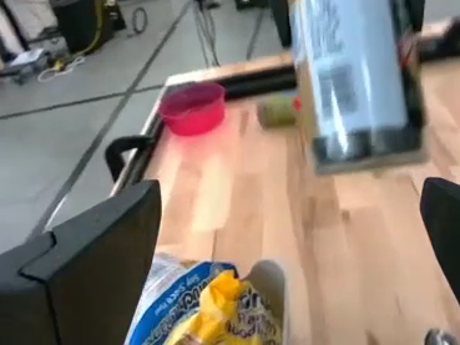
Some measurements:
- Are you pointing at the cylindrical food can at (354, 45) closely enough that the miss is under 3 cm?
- nope
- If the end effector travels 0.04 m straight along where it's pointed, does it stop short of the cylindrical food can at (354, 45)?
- yep
